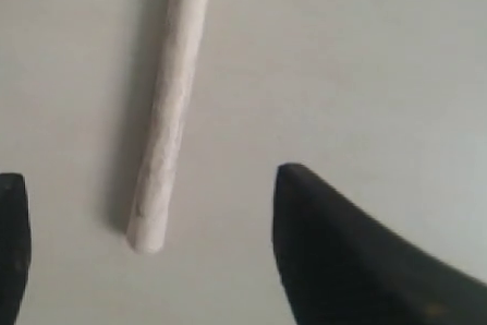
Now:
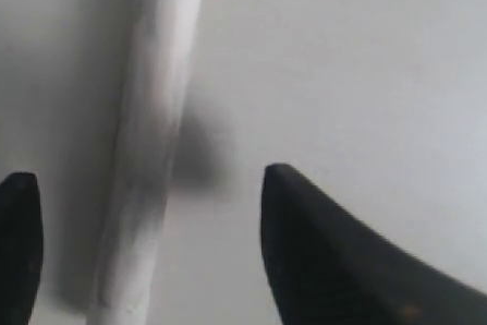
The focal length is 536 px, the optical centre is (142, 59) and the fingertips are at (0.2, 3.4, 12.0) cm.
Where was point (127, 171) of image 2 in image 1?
[155, 130]
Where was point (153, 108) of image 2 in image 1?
[172, 91]
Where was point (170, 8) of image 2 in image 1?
[185, 29]
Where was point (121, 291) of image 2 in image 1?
[150, 206]
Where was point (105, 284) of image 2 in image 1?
[140, 200]
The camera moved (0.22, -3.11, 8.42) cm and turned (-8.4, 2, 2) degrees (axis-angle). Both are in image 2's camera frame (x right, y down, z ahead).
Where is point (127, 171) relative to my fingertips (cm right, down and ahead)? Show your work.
Same point in image 1: (155, 130)
Lens distortion: small
Corrected for the turn = (155, 130) rotated by (8.4, -2, -2) degrees = (137, 51)
Shift in y = 51 − 171 = -120 px
Pixels from centre = 51 − 59 = -8 px
Depth = (focal length × move down − pixels from centre × move ahead) / shift = (536 × (-3.11) − (-8) × 8.42) / (-120) = (-1666.96 − (-67.36)) / (-120) = -1599.6 / (-120) = 13.3 cm
Right of the camera = (x − centre x) × depth / focal length = (127 − 142) × 13.3 / 536 = -0.4 cm
Down from the camera = (y − centre y) × depth / focal length = (171 − 59) × 13.3 / 536 = 2.8 cm
Offset = (right, down, depth) − fingertips = (-0.4, 2.8, 13.3) − (0.2, 3.4, 12.0) = (-0.6, -0.6, 1.3) cm
If I closed now, would that point be between the fingertips? maybe
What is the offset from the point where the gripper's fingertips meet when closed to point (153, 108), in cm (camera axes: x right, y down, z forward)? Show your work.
Same point in image 1: (172, 91)
Lens distortion: small
Corrected for the turn = (172, 91) rotated by (8.4, -2, -2) degrees = (153, 12)
Shift in y = 12 − 108 = -96 px
Pixels from centre = 12 − 59 = -47 px
Depth = (focal length × move down − pixels from centre × move ahead) / shift = (536 × (-3.11) − (-47) × 8.42) / (-96) = (-1666.96 − (-395.74)) / (-96) = -1271.22 / (-96) = 13.2 cm
Right of the camera = (x − centre x) × depth / focal length = (153 − 142) × 13.2 / 536 = 0.3 cm
Down from the camera = (y − centre y) × depth / focal length = (108 − 59) × 13.2 / 536 = 1.2 cm
Offset = (right, down, depth) − fingertips = (0.3, 1.2, 13.2) − (0.2, 3.4, 12.0) = (0.1, -2.2, 1.2) cm
If I closed now, would that point be between the fingertips? no
